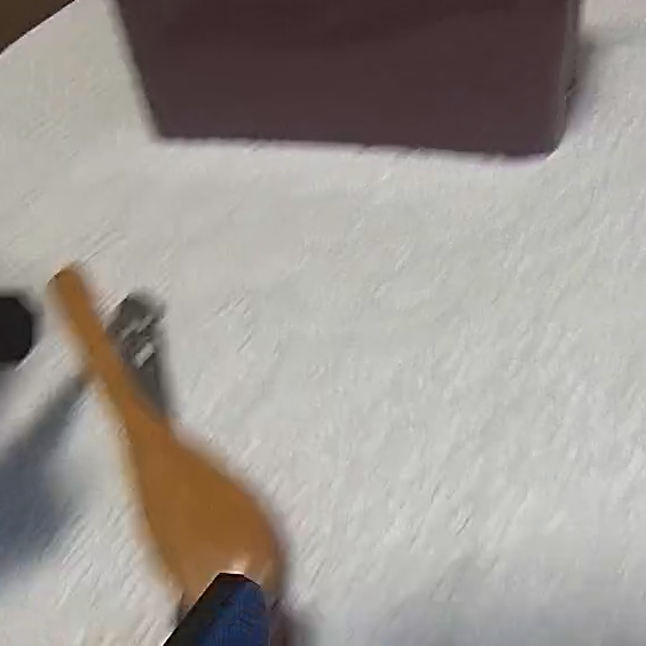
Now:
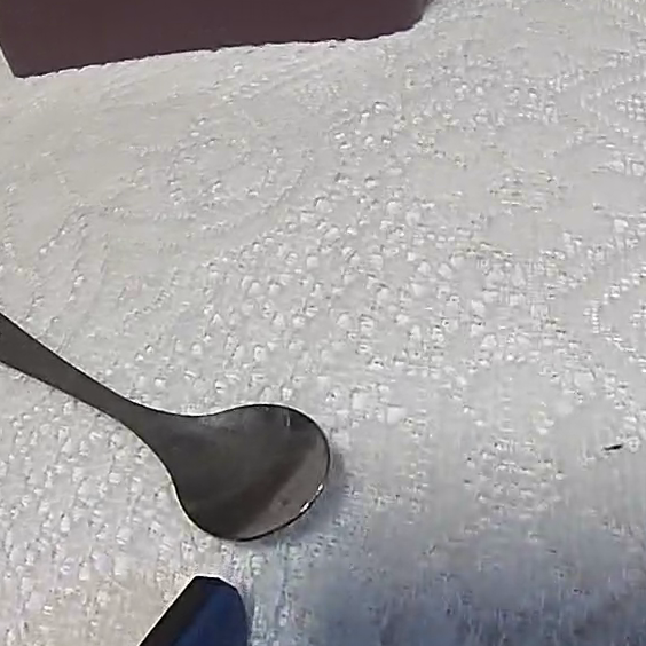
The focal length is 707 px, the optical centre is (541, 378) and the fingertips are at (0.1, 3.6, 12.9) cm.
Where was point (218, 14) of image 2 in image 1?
[369, 113]
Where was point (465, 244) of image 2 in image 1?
[616, 370]
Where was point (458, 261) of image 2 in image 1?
[610, 385]
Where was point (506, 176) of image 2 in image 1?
out of view
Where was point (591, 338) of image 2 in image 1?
out of view
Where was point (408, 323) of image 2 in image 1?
[569, 437]
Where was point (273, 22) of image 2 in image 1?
[422, 128]
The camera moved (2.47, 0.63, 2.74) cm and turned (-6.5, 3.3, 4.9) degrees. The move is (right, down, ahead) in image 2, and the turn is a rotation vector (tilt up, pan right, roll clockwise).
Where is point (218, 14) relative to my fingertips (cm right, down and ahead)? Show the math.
Same point in image 1: (369, 113)
Lens distortion: too large to triangulate
Depth by eye ≈ 19.4 cm
Right of the camera ≈ -10.7 cm
Down from the camera ≈ -12.1 cm
Offset = (right, down, depth) - fingertips = (-10.7, -12.1, 19.4) - (0.1, 3.6, 12.9) = (-10.8, -15.7, 6.5) cm
Between the fingers? no
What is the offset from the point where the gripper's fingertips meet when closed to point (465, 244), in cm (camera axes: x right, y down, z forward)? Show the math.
Same point in image 1: (616, 370)
Lens distortion: small
Without the rotation = (616, 370) rotated by (6.5, -3.3, -4.9) degrees = (571, 285)
Shift in x = 571 - 465 = 106 px
Pixels from centre = 571 - 541 = 30 px
Depth = (focal length × move right - pixels from centre × move ahead) / shift = (707 × 2.47 - 30 × 2.74) / 106 = (1746.29 - 82.2) / 106 = 1664.09 / 106 = 15.7 cm
Right of the camera = (x - centre x) × depth / focal length = (465 - 541) × 15.7 / 707 = -1.7 cm
Down from the camera = (y - centre y) × depth / focal length = (244 - 378) × 15.7 / 707 = -3.0 cm
Offset = (right, down, depth) - fingertips = (-1.7, -3.0, 15.7) - (0.1, 3.6, 12.9) = (-1.8, -6.6, 2.8) cm
Between the fingers? no
